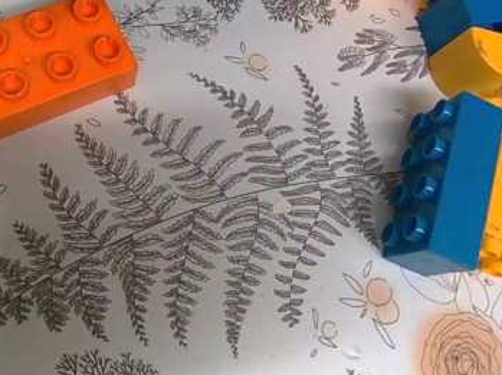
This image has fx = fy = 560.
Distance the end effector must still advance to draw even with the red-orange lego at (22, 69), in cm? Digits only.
10.0

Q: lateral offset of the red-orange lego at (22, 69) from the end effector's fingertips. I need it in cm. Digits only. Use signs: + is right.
-7.6

